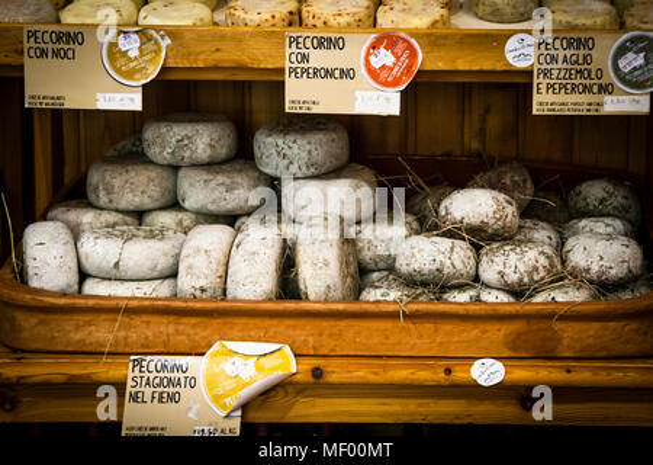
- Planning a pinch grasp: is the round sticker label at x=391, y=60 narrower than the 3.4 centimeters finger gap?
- no
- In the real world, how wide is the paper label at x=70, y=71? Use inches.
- Close to 4.6 inches.
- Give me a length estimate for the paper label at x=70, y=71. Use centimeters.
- Somewhere around 17.1 centimeters.
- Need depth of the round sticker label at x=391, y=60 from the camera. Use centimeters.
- Roughly 127.5 centimeters.
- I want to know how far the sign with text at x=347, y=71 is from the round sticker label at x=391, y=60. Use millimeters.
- Estimated: 57 millimeters.
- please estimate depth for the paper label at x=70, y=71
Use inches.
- Estimated at 51.0 inches.
